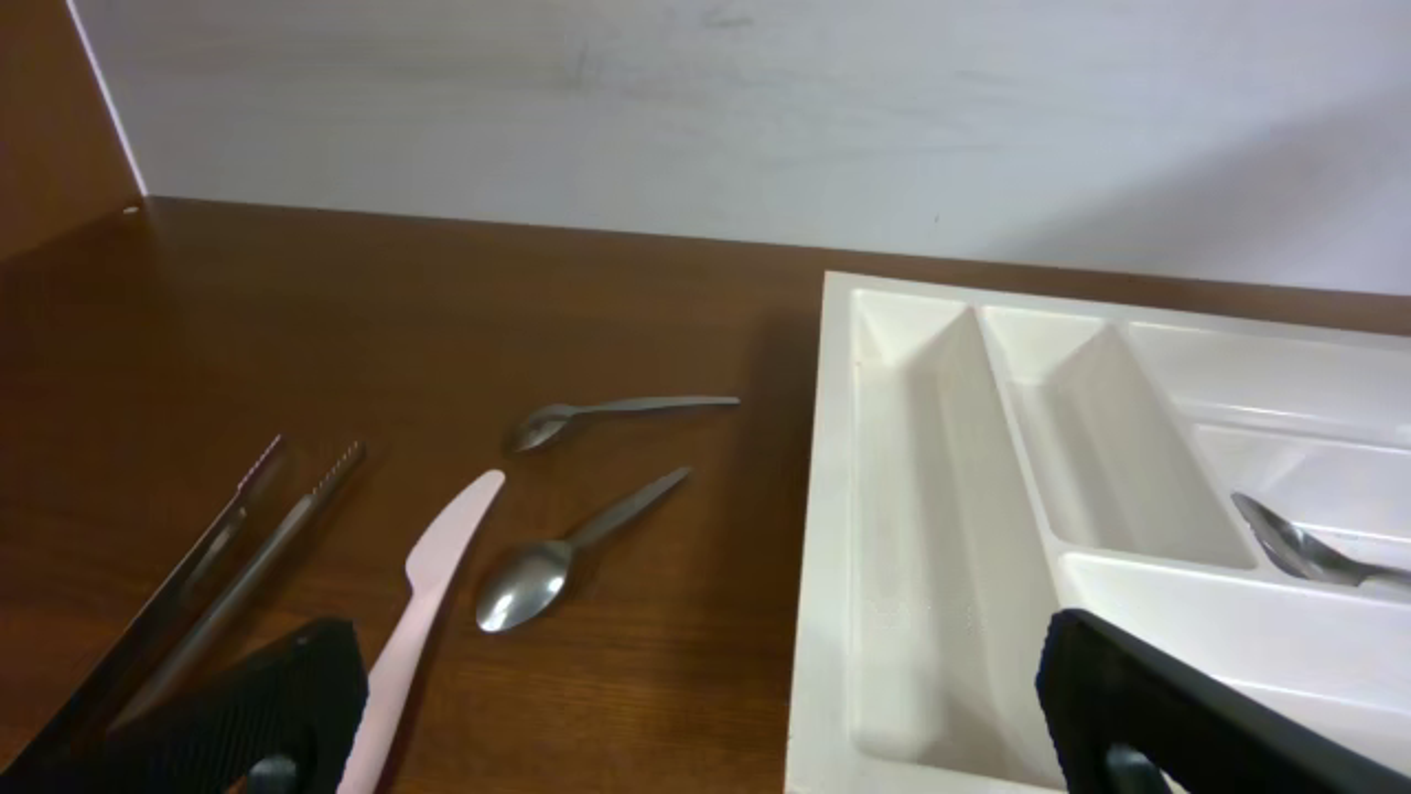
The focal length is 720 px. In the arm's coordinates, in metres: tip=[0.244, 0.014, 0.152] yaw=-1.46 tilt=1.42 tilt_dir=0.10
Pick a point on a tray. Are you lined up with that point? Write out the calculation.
Tray: pixel (1046, 428)
Going straight down, the gripper lands: below the image
Offset right in the image ≈ 0.206 m
Offset up in the image ≈ 0.272 m
Image right, in the arm's axes = (cos(yaw), sin(yaw)) = (cos(-1.46), sin(-1.46)) = (0.111, -0.994)
Image up, in the arm's axes = (-sin(yaw), cos(yaw)) = (0.994, 0.111)
Move = offset right × image right + offset up × image up = 0.206 × (0.111, -0.994) + 0.272 × (0.994, 0.111) = (0.293, -0.175) m
New position = tip + move = (0.244, 0.014) + (0.293, -0.175) = (0.537, -0.161) m
Distance to move = √(0.293² + (-0.175)²) = 0.341 m
Lined up (within 0.02 m)? 0.341 ≥ 0.02, so no
